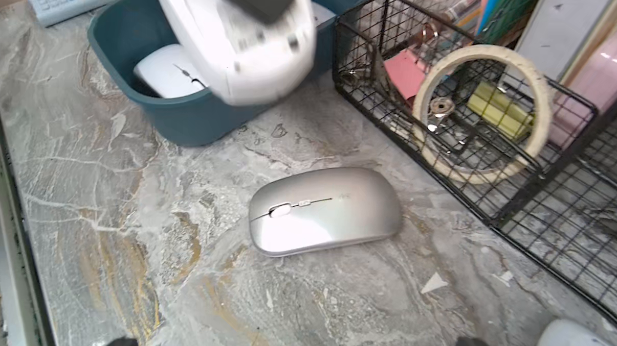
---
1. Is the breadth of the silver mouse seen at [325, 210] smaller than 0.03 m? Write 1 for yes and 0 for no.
0
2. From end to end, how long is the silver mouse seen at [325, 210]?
About 0.111 m
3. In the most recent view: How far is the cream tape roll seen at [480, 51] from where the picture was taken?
About 0.245 m
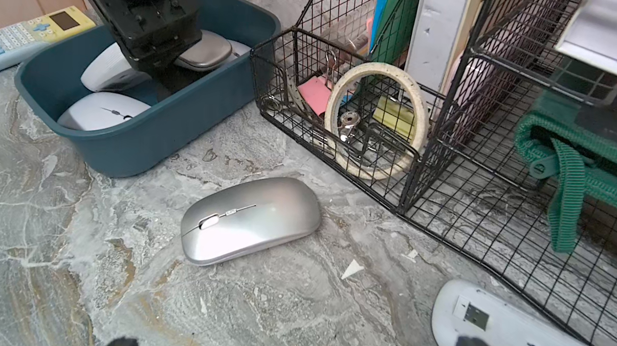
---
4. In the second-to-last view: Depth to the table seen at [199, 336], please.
About 0.222 m
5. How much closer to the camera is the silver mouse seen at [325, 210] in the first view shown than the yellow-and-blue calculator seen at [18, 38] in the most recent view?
0.216 m
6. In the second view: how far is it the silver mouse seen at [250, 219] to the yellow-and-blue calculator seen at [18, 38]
About 0.434 m
